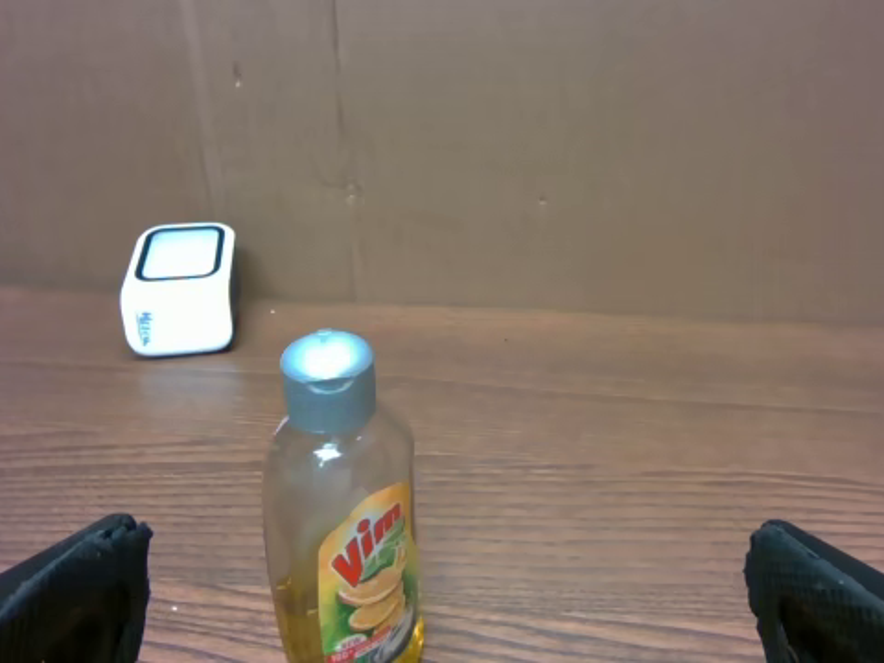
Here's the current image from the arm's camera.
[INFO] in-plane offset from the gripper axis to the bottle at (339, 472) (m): left by 0.042, down by 0.058
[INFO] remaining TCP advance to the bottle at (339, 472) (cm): 9.3
